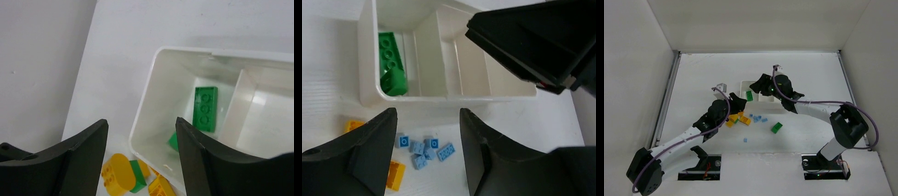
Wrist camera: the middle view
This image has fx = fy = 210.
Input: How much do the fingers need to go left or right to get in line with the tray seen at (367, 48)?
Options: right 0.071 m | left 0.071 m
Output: left 0.071 m
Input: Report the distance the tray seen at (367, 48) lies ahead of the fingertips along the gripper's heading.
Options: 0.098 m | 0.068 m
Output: 0.098 m
